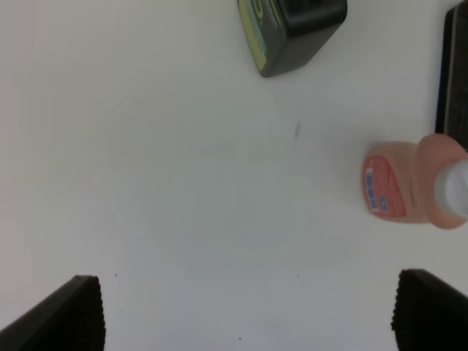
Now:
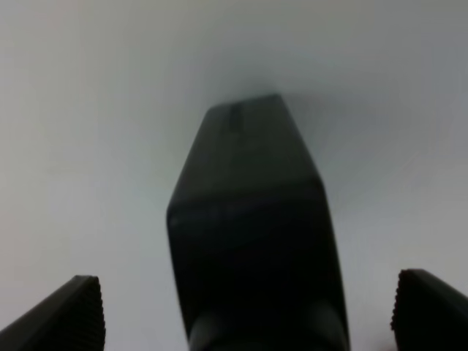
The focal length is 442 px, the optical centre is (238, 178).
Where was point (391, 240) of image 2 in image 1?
[344, 40]
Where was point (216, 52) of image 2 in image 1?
out of view
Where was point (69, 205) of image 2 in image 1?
[177, 34]
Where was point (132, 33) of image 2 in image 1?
out of view
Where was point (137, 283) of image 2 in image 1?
[215, 77]
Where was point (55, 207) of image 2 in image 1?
[169, 36]
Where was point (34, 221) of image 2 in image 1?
[159, 44]
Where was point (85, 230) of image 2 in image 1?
[186, 48]
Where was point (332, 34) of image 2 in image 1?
out of view
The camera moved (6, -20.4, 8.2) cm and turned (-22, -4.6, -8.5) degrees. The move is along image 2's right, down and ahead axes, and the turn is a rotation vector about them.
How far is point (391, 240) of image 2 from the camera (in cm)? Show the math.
Same point in image 1: (344, 40)
Lens distortion: small
With the camera's turn undone = (344, 40) rotated by (22, 4.6, 8.5) degrees = (451, -164)
Disparity in y = -164 − 240 = -404 px
Pixels from centre = -164 − 178 = -342 px
Depth = (focal length × move down − pixels from centre × move ahead) ÷ disparity = (442 × (-20.4) − (-342) × 8.2) ÷ (-404) = (-9016.8 − (-2804.4)) ÷ (-404) = -6212.4 ÷ (-404) = 15.4 cm
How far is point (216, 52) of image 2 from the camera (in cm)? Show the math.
Same point in image 1: out of view, so can't triangulate
Estimated depth ≈ 13.6 cm
